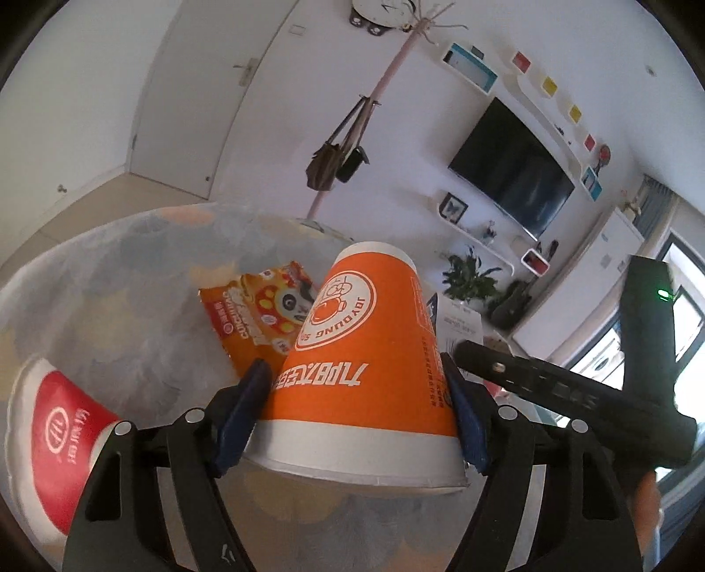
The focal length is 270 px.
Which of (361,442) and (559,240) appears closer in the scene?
(361,442)

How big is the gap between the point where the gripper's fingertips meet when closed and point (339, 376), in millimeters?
47

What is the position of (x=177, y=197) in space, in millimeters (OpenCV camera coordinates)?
(-1198, -645, 1492)

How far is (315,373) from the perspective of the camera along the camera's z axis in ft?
0.287

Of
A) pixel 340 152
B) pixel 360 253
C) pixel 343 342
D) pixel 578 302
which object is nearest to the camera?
pixel 343 342

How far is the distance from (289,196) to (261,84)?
0.785m

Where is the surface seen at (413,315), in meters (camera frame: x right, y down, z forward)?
(0.025, 0.010, 0.112)

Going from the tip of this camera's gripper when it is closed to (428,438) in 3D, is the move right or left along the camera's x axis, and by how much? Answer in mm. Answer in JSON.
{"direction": "right", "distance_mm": 22}

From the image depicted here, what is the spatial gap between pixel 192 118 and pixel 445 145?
5.439 ft

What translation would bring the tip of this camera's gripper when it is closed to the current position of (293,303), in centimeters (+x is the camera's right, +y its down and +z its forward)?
(-4.7, -2.5, 8.1)

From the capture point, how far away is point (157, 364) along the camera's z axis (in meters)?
0.121

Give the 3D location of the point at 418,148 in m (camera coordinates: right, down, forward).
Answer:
(0.413, -0.899, 1.494)

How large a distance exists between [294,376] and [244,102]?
1.783 metres

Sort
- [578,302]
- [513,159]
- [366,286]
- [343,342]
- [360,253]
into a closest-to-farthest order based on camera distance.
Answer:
1. [343,342]
2. [366,286]
3. [360,253]
4. [513,159]
5. [578,302]

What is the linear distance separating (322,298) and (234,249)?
0.136 m

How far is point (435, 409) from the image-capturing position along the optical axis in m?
0.079

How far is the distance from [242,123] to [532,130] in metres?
1.957

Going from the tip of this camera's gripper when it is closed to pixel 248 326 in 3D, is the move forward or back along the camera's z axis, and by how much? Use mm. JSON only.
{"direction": "forward", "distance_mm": 37}

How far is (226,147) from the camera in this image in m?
1.431

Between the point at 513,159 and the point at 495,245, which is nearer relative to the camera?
the point at 513,159

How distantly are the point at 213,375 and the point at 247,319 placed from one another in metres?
0.047

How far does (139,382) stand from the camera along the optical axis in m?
0.108

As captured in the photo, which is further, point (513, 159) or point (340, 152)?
point (513, 159)

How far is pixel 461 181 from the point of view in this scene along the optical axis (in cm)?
163.2

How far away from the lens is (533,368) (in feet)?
0.359

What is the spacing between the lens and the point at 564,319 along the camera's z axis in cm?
195.5

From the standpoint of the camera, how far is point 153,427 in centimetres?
9.8
